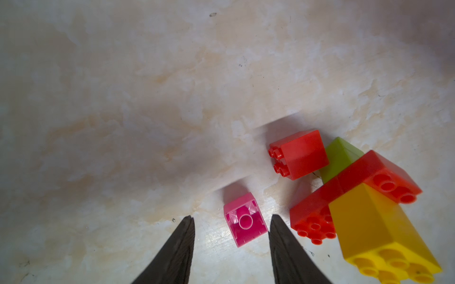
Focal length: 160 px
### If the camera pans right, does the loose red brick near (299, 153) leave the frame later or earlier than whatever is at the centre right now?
later

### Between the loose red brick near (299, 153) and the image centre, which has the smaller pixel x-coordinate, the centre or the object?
the centre

